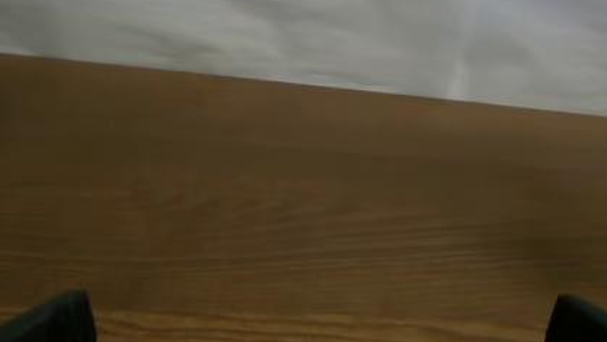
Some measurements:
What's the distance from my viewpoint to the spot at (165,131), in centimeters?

49.4

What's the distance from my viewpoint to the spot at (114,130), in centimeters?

48.5

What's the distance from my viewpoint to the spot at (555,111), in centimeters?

67.8

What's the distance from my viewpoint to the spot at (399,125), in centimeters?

57.6

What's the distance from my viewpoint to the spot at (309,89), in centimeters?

63.5

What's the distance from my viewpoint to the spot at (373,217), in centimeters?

41.6

